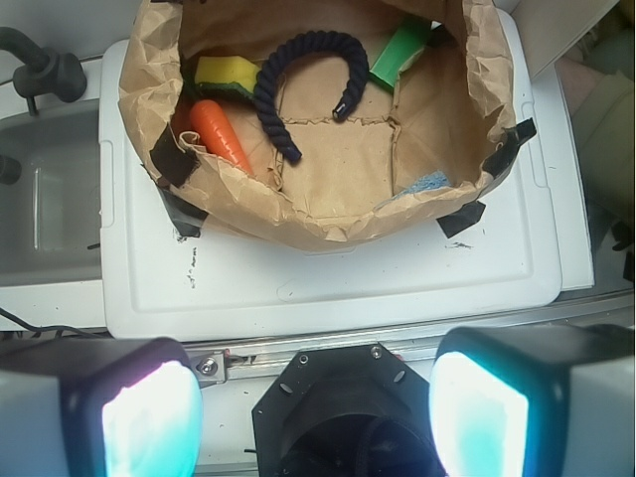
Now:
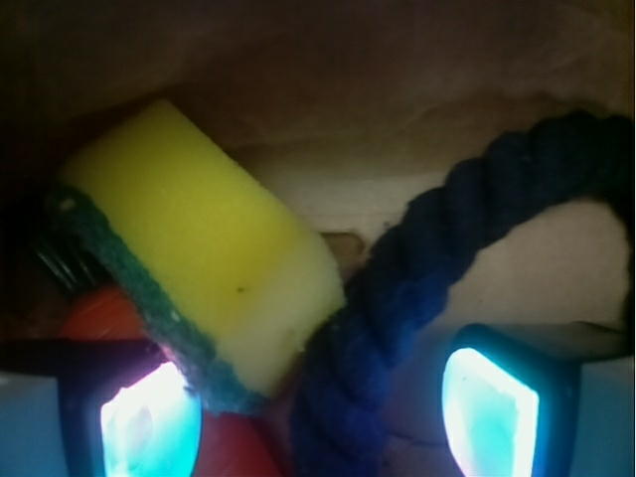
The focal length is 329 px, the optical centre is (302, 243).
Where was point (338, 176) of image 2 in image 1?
[264, 51]
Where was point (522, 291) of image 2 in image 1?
[315, 80]
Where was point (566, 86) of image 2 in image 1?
[322, 25]
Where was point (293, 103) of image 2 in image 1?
[251, 30]
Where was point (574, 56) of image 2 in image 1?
[322, 16]
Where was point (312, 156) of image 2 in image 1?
[257, 45]
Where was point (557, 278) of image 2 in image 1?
[325, 76]
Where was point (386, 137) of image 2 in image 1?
[276, 40]
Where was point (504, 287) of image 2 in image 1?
[310, 79]
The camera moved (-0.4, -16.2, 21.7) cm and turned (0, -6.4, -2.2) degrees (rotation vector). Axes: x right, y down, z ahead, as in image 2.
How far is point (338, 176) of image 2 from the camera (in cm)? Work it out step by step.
Same point in image 1: (264, 51)
Lens distortion: small
Without the rotation = (264, 51) rotated by (0, 6.4, 2.2) degrees = (308, 51)
Shift in y = 51 - 176 = -125 px
Pixels from centre = 51 - 243 = -192 px
Depth = (focal length * move down - pixels from centre * move ahead) / shift = (329 * (-16.2) - (-192) * 21.7) / (-125) = (-5329.8 - (-4166.4)) / (-125) = -1163.4 / (-125) = 9.3 cm
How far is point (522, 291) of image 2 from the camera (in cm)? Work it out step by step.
Same point in image 1: (315, 80)
Lens distortion: too large to triangulate
Estimated depth ≈ 7.9 cm
